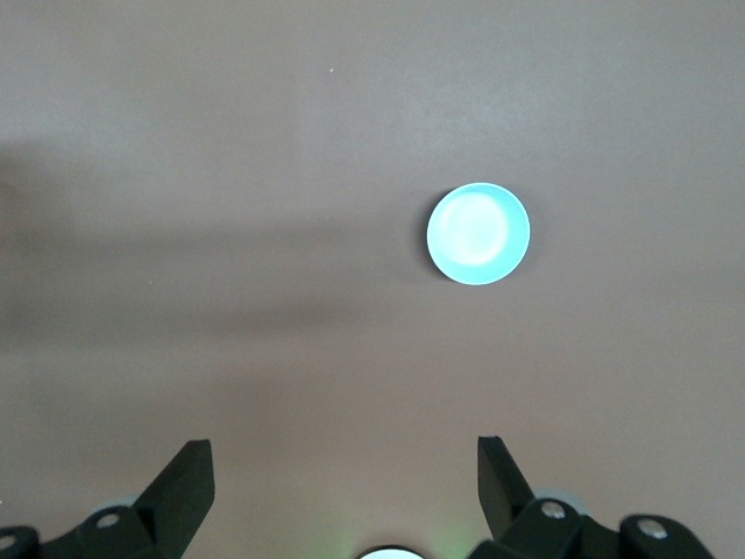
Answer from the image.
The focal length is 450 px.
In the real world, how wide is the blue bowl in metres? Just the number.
0.125

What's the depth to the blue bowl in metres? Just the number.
0.568

